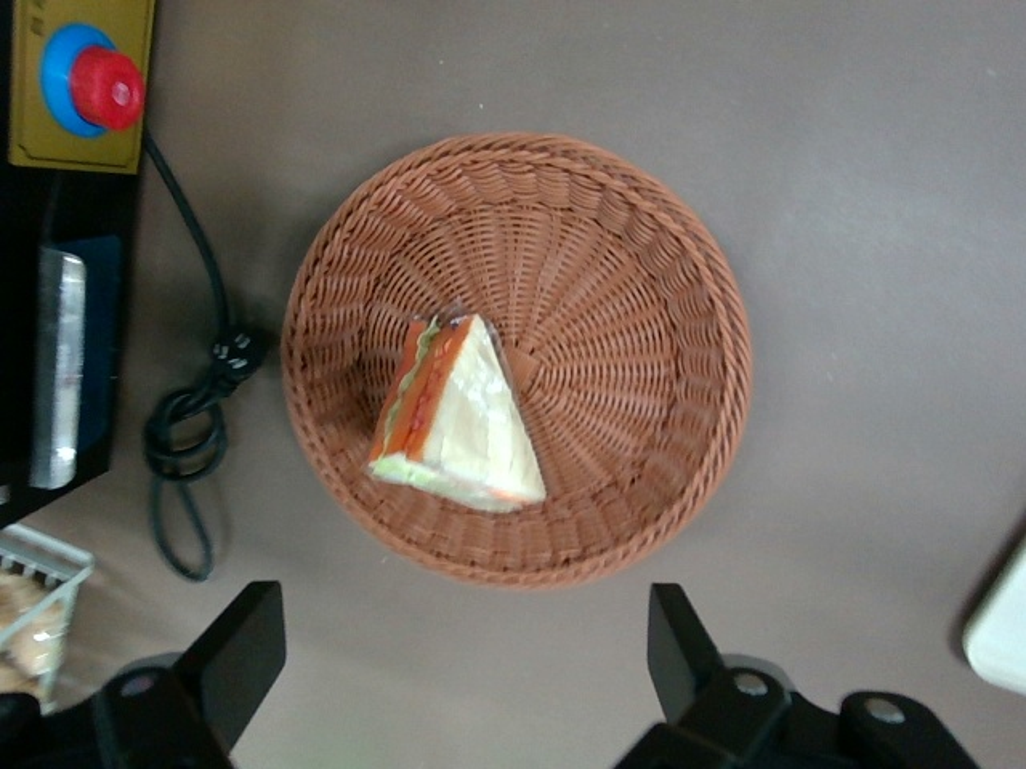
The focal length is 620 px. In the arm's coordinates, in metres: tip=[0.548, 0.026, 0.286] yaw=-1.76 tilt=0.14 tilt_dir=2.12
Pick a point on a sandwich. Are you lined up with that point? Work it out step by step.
Sandwich: at (456, 420)
Spot straight below the gripper: (538, 368)
Gap right in the image ≈ -0.041 m
Gap up in the image ≈ -0.011 m
Image right, in the arm's axes = (cos(yaw), sin(yaw)) = (cos(-1.76), sin(-1.76)) = (-0.188, -0.982)
Image up, in the arm's axes = (-sin(yaw), cos(yaw)) = (0.982, -0.188)
Move = gap right × image right + gap up × image up = -0.041 × (-0.188, -0.982) + (-0.011) × (0.982, -0.188) = (-0.003, 0.042) m
New position = tip + move = (0.548, 0.026) + (-0.003, 0.042) = (0.545, 0.068) m
Distance to move = √((-0.003)² + 0.042²) = 0.042 m
Lined up (within 0.02 m)? 0.042 ≥ 0.02, so no
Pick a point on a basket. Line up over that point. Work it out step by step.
Basket: at (674, 319)
Spot straight below the gripper: (538, 368)
Gap right in the image ≈ 0.087 m
Gap up in the image ≈ 0.033 m
Image right, in the arm's axes = (cos(yaw), sin(yaw)) = (cos(-1.76), sin(-1.76)) = (-0.188, -0.982)
Image up, in the arm's axes = (-sin(yaw), cos(yaw)) = (0.982, -0.188)
Move = gap right × image right + gap up × image up = 0.087 × (-0.188, -0.982) + 0.033 × (0.982, -0.188) = (0.016, -0.092) m
New position = tip + move = (0.548, 0.026) + (0.016, -0.092) = (0.564, -0.066) m
Distance to move = √(0.016² + (-0.092)²) = 0.093 m
Already lined up (within 0.02 m)? 0.093 ≥ 0.02, so no
